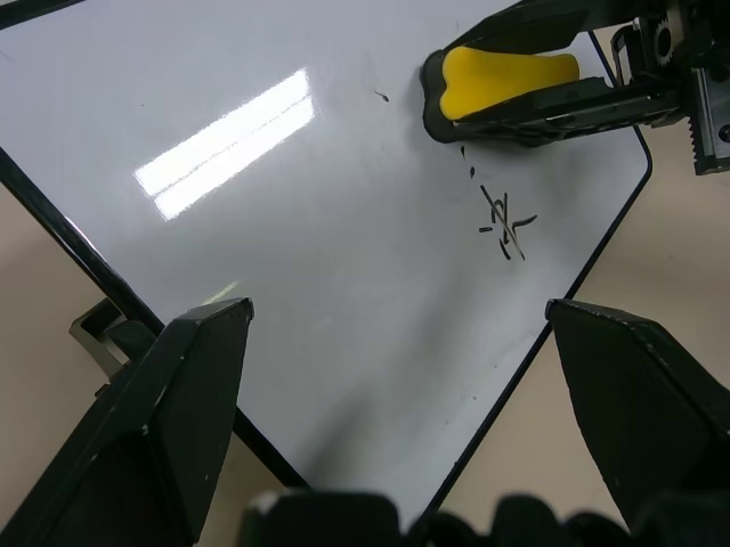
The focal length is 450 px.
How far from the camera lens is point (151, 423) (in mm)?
59

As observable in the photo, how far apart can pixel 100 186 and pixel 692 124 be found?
18.1 cm

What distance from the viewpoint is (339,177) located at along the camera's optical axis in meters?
0.156

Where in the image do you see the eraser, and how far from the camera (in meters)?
[507,80], 0.165 meters

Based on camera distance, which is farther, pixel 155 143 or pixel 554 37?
pixel 554 37

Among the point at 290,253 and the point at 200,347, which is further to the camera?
the point at 290,253

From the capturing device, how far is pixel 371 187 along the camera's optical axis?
0.162m

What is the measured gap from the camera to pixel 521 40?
0.541ft

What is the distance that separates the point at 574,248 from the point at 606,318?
0.500 ft

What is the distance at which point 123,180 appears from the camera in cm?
12.1

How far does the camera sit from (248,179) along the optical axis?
0.456 feet

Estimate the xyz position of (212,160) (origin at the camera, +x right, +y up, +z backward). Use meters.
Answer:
(-0.045, 0.035, -0.134)

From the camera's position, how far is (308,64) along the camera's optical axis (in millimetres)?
154

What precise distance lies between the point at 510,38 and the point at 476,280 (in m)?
0.092

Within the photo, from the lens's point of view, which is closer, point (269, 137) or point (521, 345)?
point (269, 137)

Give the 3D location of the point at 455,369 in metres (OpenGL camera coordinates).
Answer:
(0.036, -0.037, -0.175)

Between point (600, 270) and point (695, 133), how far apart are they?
100 mm

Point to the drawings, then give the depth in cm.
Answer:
[504, 222], 19.7 cm

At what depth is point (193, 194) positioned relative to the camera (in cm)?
13.0
